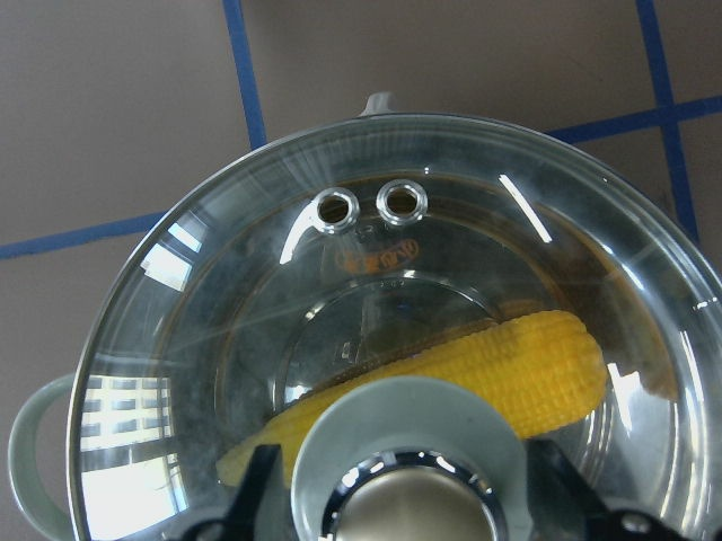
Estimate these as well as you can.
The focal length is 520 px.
How much distance separates the camera from point (693, 338)? Answer in centimetres. Roughly is fine. Just the number. 19
Verify: point (392, 467) has smaller depth from the camera than point (634, 455). True or false? true
camera distance: point (451, 87) less than point (653, 495)? True or false? false
Which is closest to the camera between point (202, 86) and point (112, 379)? point (112, 379)
